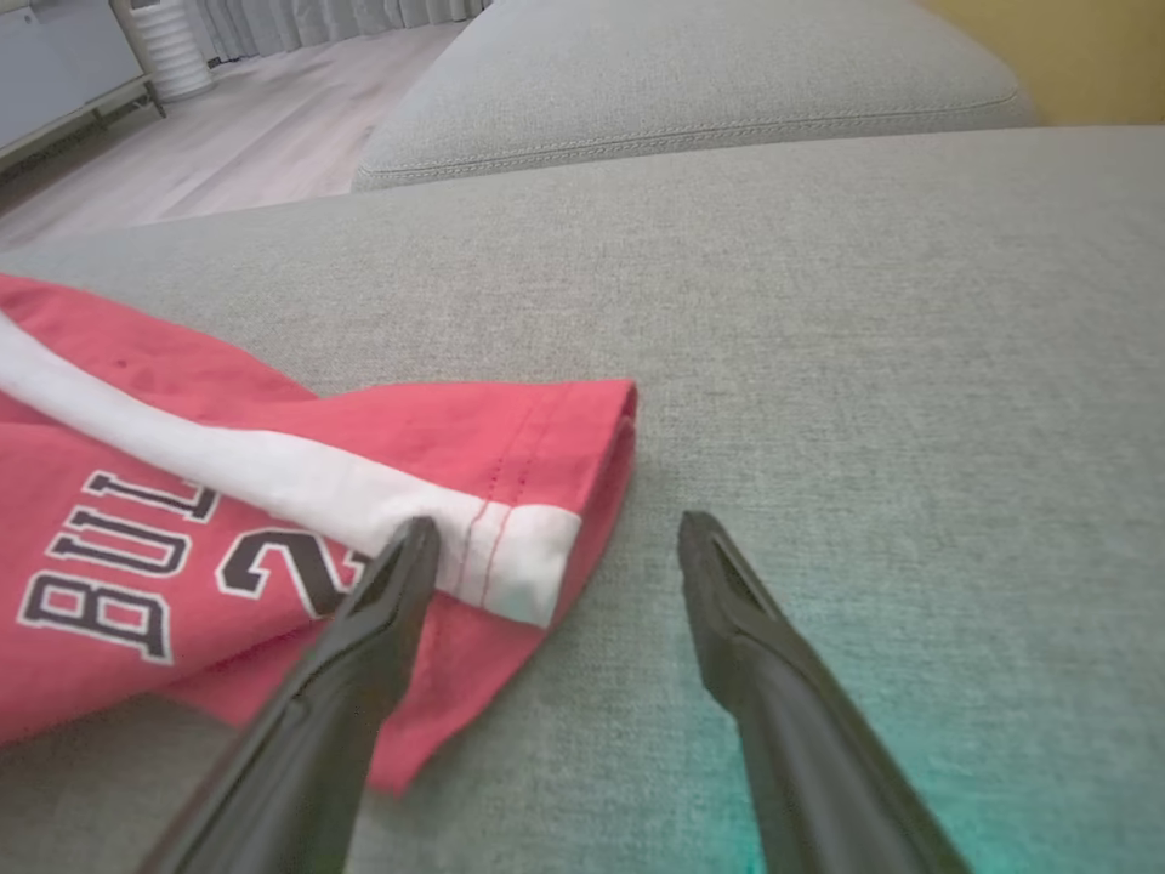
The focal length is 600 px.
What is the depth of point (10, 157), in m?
1.844
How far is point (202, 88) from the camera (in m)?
2.683
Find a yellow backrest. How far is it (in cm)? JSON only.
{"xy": [1123, 62], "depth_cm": 38.0}
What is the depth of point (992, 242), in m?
0.184
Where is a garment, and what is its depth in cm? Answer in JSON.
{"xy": [81, 517], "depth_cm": 11.1}
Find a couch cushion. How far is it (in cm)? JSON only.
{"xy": [573, 80], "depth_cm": 47.6}
